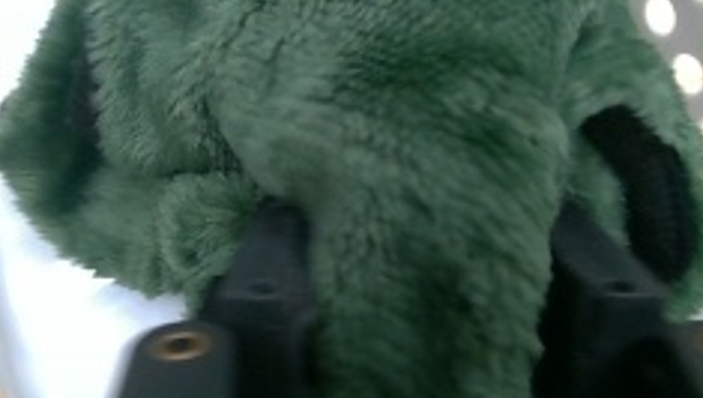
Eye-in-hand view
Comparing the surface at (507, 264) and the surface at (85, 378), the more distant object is the surface at (85, 378).
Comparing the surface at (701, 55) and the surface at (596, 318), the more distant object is the surface at (701, 55).
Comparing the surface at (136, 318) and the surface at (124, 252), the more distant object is the surface at (136, 318).
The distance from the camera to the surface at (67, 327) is 14.5 cm.
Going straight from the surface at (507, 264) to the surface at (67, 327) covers 11.4 cm.
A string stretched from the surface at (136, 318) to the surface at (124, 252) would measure 3.4 cm.
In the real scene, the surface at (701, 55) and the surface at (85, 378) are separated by 14.8 cm, point to point.
